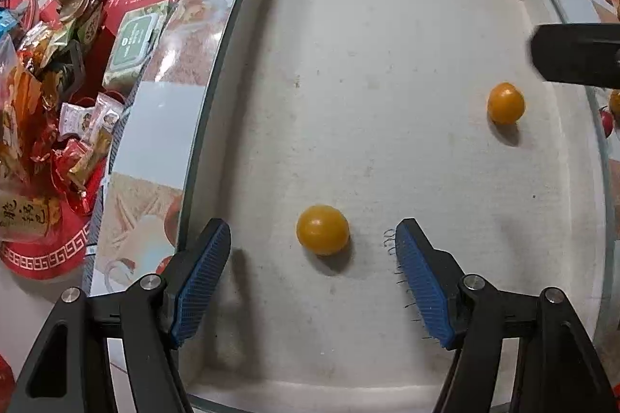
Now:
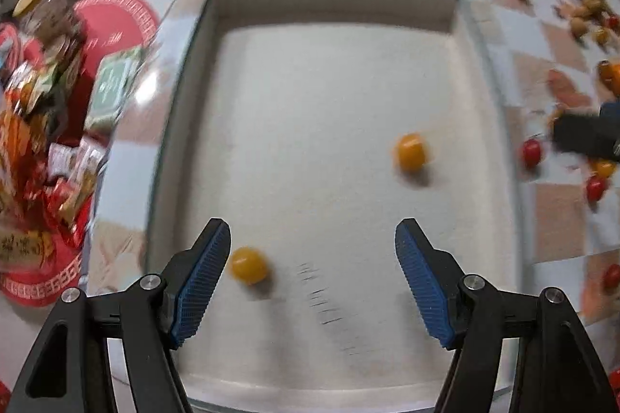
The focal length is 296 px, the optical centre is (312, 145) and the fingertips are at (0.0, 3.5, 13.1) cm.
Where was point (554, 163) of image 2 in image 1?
[616, 140]
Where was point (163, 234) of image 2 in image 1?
[206, 188]
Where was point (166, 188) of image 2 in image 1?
[213, 133]
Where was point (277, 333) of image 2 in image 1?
[348, 318]
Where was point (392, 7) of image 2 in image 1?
out of view
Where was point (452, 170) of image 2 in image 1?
[539, 131]
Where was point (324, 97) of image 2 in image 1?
[403, 39]
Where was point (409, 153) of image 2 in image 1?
[505, 104]
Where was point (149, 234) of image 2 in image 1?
[189, 187]
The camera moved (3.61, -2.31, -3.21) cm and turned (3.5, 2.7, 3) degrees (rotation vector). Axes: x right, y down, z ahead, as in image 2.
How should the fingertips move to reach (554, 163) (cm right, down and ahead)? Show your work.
Same point in image 1: (616, 140)
Lens distortion: too large to triangulate
Estimated depth ≈ 18.4 cm
Right of the camera ≈ 20.0 cm
Down from the camera ≈ 1.5 cm
From the fingertips = (right, down, depth) - fingertips = (20.0, 1.5, 18.4) - (0.0, 3.5, 13.1) = (20.0, -2.0, 5.3) cm
Between the fingers? no
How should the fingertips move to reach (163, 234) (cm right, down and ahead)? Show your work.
Same point in image 1: (206, 188)
Lens distortion: too large to triangulate
Estimated depth ≈ 15.4 cm
Right of the camera ≈ -8.8 cm
Down from the camera ≈ 5.3 cm
From the fingertips = (right, down, depth) - fingertips = (-8.8, 5.3, 15.4) - (0.0, 3.5, 13.1) = (-8.8, 1.8, 2.3) cm
Between the fingers? no
